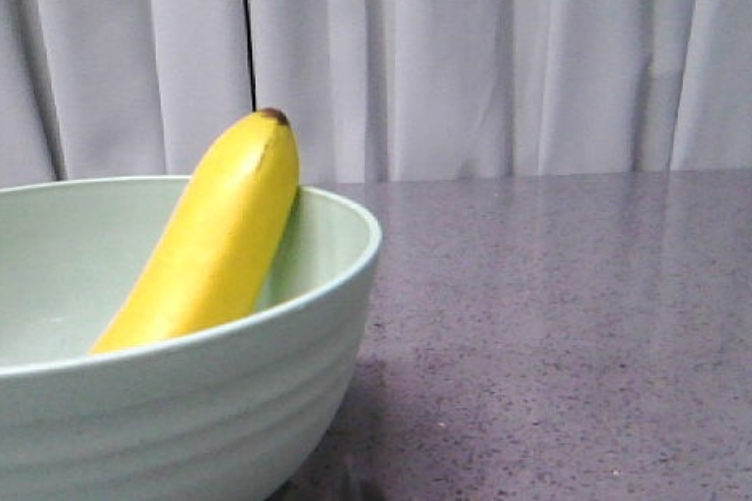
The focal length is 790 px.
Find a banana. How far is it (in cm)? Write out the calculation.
Location: (203, 276)
Edges: (169, 222), (264, 277)
Apparent span = √((264 − 169)² + (277 − 222)²) = 110 px
Actual span ≈ 4.1 cm
Depth = focal length × actual span ÷ apparent span = 790 × 4.1 ÷ 110 = 29.4 cm
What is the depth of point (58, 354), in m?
0.339
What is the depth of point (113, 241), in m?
0.348
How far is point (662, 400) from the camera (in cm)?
34.0
